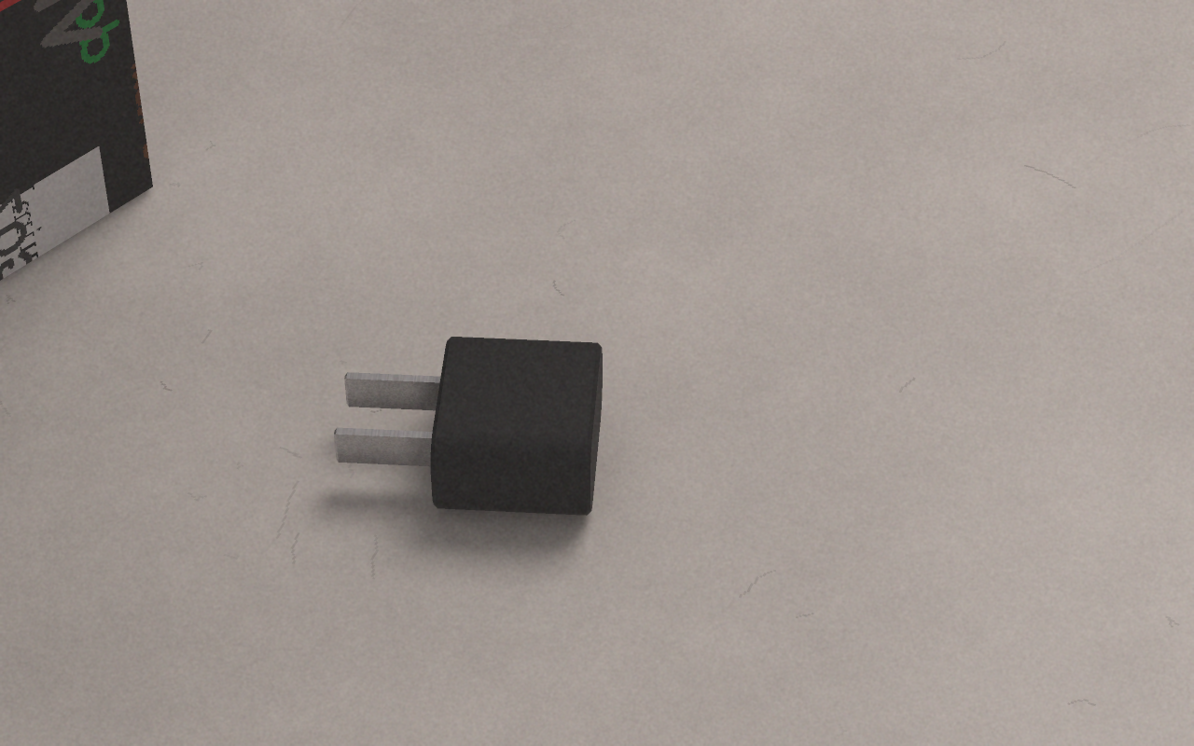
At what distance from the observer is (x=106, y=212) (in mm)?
509

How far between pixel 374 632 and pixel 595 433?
0.159 ft

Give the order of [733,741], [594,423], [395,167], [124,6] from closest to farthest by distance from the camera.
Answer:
[733,741] → [594,423] → [124,6] → [395,167]

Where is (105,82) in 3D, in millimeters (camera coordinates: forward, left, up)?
(493, 84, 50)

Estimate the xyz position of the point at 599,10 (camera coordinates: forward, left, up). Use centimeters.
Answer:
(55.4, 0.0, 7.0)

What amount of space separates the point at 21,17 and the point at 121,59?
2.6 centimetres

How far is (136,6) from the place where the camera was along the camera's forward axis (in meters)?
0.555

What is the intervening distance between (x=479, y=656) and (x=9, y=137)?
0.124 meters

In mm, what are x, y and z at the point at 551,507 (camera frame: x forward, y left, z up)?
(451, 7, -21)

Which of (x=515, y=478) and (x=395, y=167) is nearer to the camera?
(x=515, y=478)

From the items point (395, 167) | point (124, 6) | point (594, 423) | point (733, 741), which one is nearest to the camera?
point (733, 741)

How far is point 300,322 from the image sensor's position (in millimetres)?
490

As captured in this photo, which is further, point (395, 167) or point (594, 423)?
point (395, 167)

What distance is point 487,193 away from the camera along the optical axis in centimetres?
51.4

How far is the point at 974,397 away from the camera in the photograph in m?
0.476

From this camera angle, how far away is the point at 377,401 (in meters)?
0.466

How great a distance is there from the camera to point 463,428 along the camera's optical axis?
0.448 meters

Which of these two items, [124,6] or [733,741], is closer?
[733,741]

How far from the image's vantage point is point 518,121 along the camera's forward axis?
1.736ft

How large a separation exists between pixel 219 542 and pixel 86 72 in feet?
0.292

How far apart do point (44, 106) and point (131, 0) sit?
0.078 metres

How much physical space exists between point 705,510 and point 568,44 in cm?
12.4

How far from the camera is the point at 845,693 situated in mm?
430
